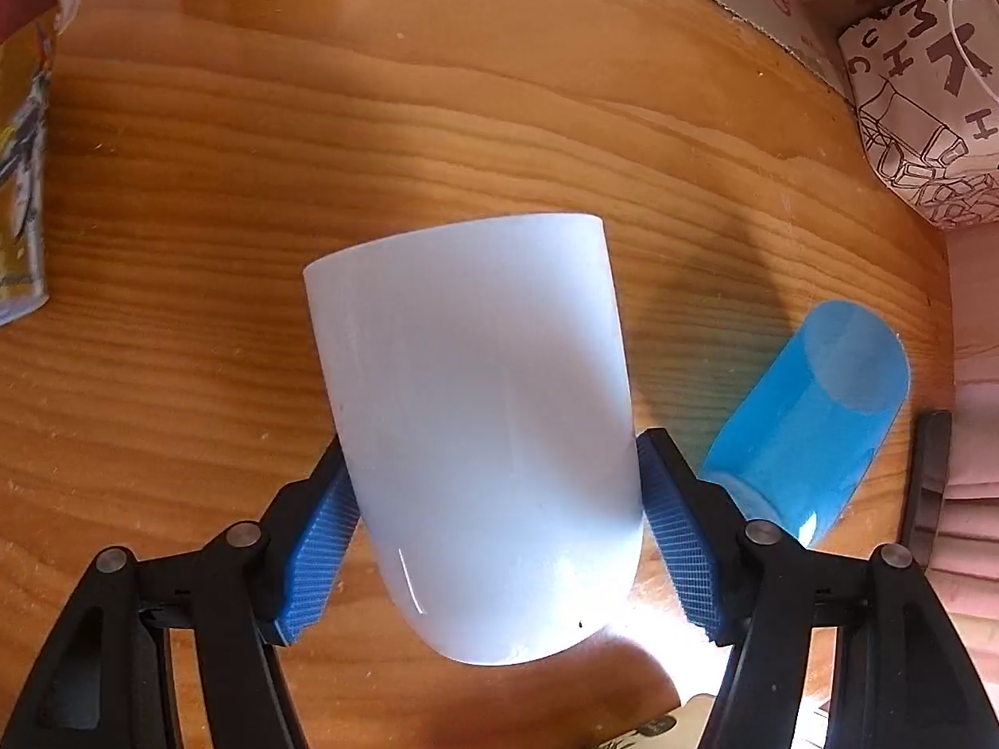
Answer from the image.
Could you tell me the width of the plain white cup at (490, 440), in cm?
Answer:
5.6 centimeters.
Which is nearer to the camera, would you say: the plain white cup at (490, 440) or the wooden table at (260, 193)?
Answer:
The plain white cup.
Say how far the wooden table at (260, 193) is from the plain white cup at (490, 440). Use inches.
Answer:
4.6 inches.
